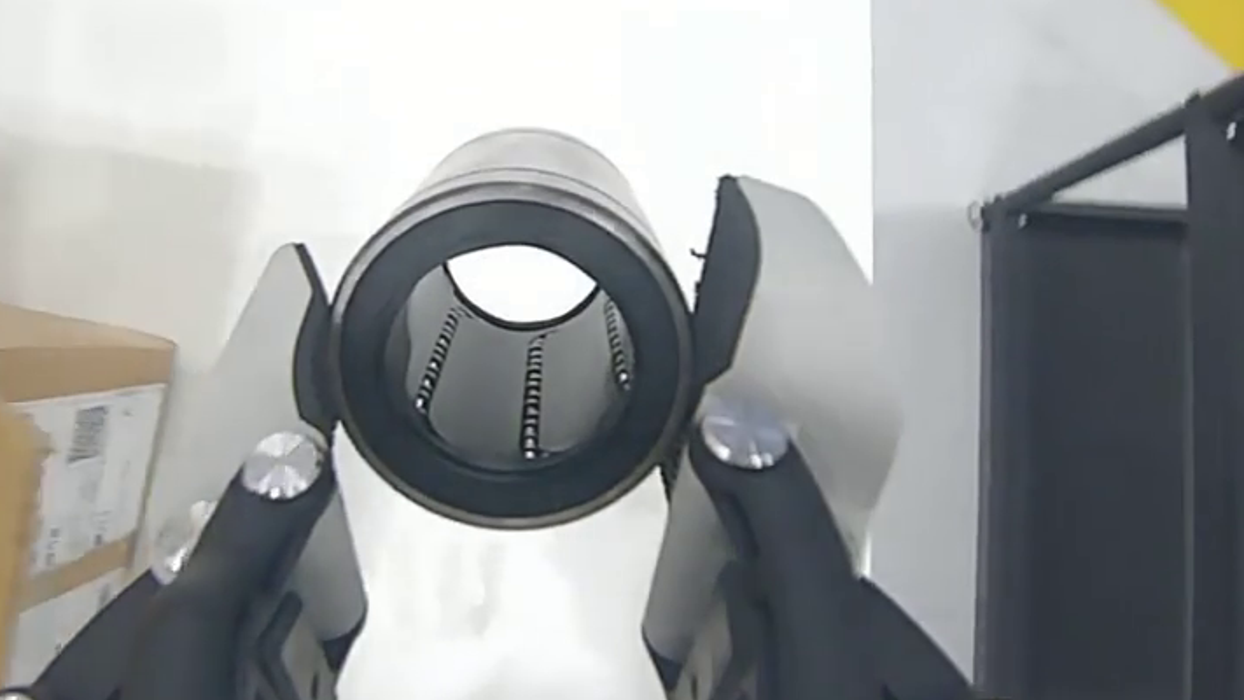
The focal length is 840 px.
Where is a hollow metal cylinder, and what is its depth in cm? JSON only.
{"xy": [490, 415], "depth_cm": 12.7}
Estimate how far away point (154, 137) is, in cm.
44.4
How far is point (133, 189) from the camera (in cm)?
44.1
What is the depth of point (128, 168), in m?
0.443
